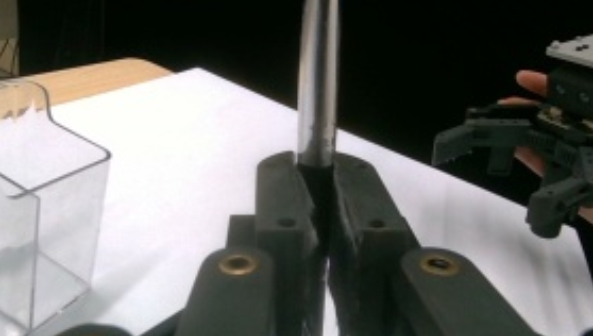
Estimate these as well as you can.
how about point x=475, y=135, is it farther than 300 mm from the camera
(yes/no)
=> Yes
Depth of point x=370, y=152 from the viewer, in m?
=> 0.541 m
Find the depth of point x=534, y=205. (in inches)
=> 11.7 in
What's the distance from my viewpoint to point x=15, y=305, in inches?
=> 7.6 in
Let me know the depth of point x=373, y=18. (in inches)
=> 41.8 in
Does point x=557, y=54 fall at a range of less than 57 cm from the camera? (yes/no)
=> Yes
